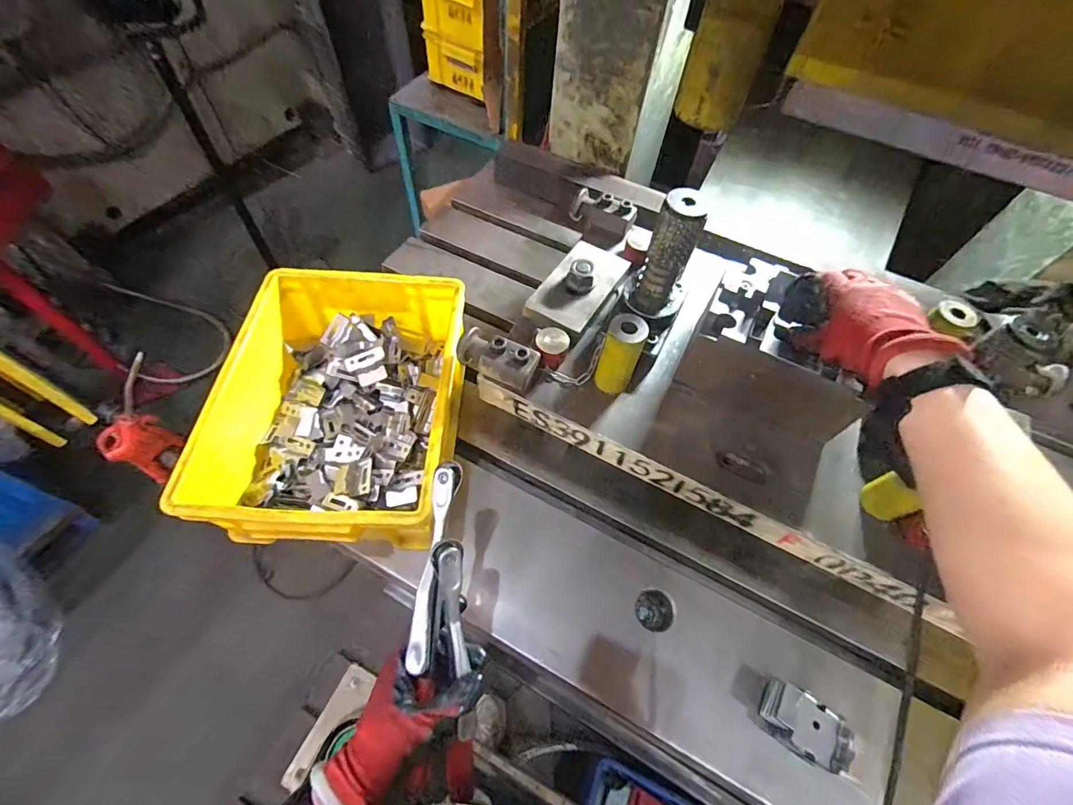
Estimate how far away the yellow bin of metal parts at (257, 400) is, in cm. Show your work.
Opposite edges: (183, 448), (455, 448)
Real span ≈ 34.1 cm
Apparent span = 455 − 183 = 272 px
Focal length ≈ 450 px
Depth = focal length × real span / apparent span = 450 × 34.1 / 272 = 56.4 cm
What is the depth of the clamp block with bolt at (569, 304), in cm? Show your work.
Opposite edges: (600, 248), (541, 326)
Real span ≈ 12.5 cm
Apparent span = √((600 − 541)² + (326 − 248)²) = 98 px
Depth = focal length × real span / apparent span = 450 × 12.5 / 98 = 57.4 cm
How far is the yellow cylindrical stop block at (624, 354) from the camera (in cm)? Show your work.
Opposite edges: (633, 314), (607, 394)
Real span ≈ 9.2 cm
Apparent span = √((633 − 607)² + (394 − 314)²) = 84 px
Depth = focal length × real span / apparent span = 450 × 9.2 / 84 = 49.3 cm
